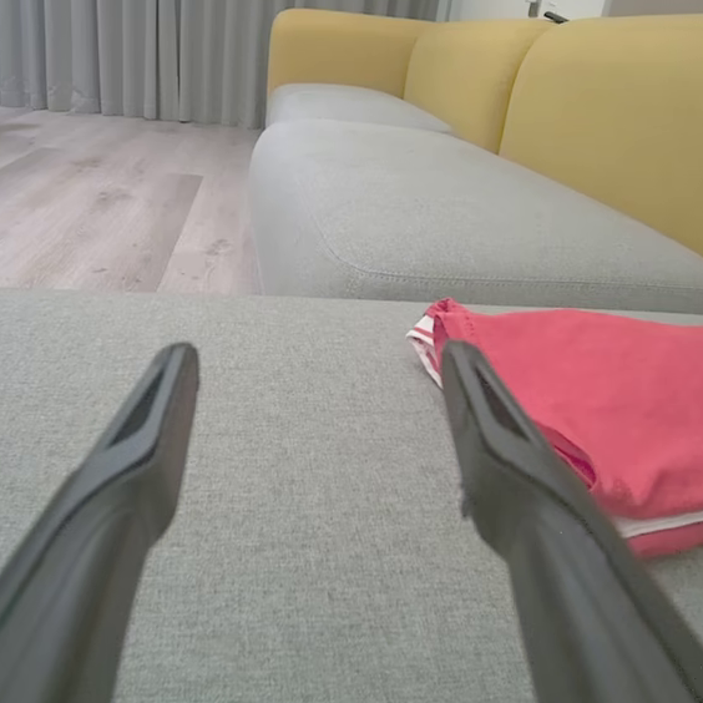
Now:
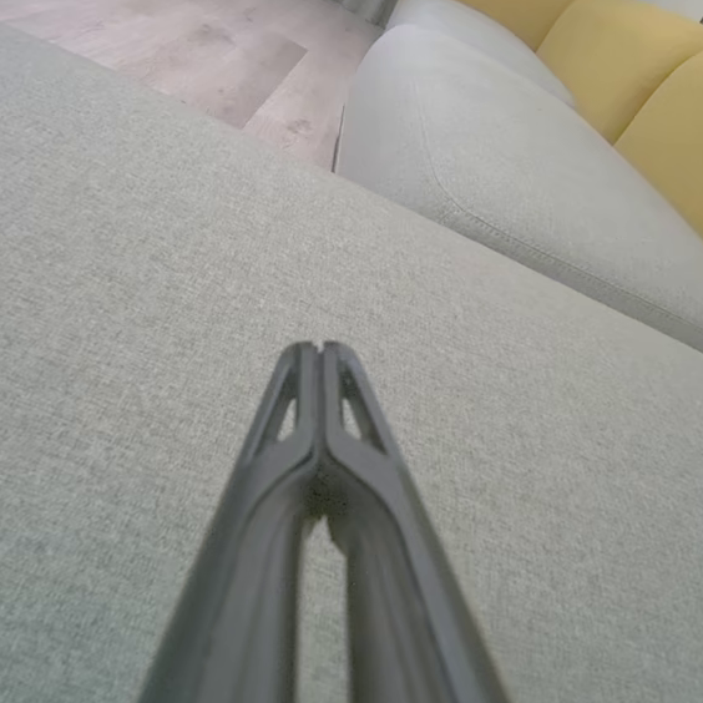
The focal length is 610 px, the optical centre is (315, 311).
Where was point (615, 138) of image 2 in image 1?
[497, 146]
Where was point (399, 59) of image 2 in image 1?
[275, 157]
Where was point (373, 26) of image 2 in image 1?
[255, 132]
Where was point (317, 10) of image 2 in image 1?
[200, 138]
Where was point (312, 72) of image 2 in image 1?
[214, 194]
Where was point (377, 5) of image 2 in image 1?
[252, 112]
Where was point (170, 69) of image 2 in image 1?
[81, 245]
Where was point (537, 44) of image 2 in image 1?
[401, 90]
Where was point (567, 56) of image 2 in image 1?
[430, 89]
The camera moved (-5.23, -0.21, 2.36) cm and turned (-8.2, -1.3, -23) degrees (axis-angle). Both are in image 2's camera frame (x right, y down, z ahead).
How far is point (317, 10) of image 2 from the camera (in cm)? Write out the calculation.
In image 1: (200, 138)
Lens distortion: small
With the camera's turn undone = (200, 138) rotated by (8.2, 1.3, 23) degrees = (306, 11)
Parallax in x = 306 - 317 = -11 px
Pixels from centre = 306 - 315 = -9 px
Depth = (focal length · move right - pixels from centre · move ahead) / parallax = (610 · (-5.23) - (-9) · 2.36) / (-11) = (-3190.3 - (-21.24)) / (-11) = -3169.06 / (-11) = 288.1 cm
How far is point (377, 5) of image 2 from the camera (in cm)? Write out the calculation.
In image 1: (252, 112)
Lens distortion: small
With the camera's turn undone = (252, 112) rotated by (8.2, 1.3, 23) degrees = (368, 6)
Parallax in x = 368 - 377 = -9 px, too small to triangulate
Estimated depth ≈ 340.2 cm
